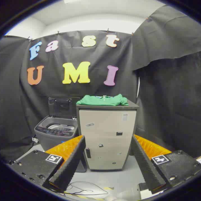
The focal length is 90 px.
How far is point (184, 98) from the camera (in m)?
0.44
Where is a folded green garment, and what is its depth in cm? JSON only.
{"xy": [102, 100], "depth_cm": 62.4}
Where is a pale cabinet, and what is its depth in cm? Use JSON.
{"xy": [107, 134], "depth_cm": 56.0}
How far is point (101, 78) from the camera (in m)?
1.08
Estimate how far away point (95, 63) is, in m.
1.03
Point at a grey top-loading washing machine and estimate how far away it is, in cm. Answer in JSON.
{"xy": [55, 133], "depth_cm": 53.1}
